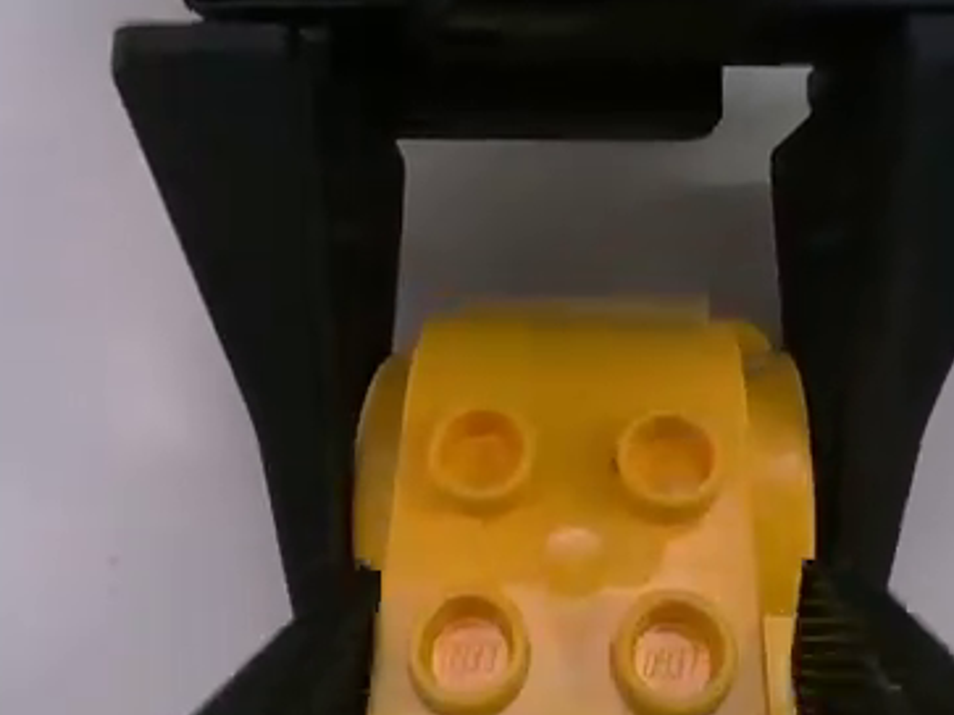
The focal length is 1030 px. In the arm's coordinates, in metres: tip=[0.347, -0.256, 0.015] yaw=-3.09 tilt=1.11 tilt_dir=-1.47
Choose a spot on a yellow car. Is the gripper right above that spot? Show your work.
Yellow car: pixel (571, 495)
Spot straight below the gripper: (598, 616)
Offset right in the picture ≈ -0.001 m
Offset up in the picture ≈ 0.007 m
Picture right, in the arm's axes = (cos(yaw), sin(yaw)) = (cos(-3.09), sin(-3.09)) = (-0.999, -0.052)
Picture up, in the arm's axes = (-sin(yaw), cos(yaw)) = (0.052, -0.999)
Move = offset right × picture right + offset up × picture up = -0.001 × (-0.999, -0.052) + 0.007 × (0.052, -0.999) = (0.001, -0.007) m
New position = tip + move = (0.347, -0.256) + (0.001, -0.007) = (0.348, -0.263) m
Distance to move = √(0.001² + (-0.007)²) = 0.007 m
Lined up (within 0.02 m)? 0.007 < 0.02, so yes
